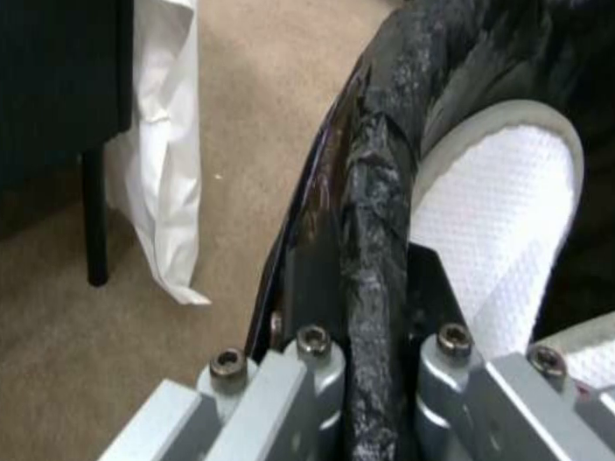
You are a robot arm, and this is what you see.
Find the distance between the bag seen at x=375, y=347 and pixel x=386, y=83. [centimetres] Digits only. 6.0
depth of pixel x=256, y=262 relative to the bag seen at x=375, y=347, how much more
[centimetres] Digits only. 61.2
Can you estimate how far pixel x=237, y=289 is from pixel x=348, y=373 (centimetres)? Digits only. 58.2
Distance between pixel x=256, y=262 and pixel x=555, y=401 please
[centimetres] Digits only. 64.4
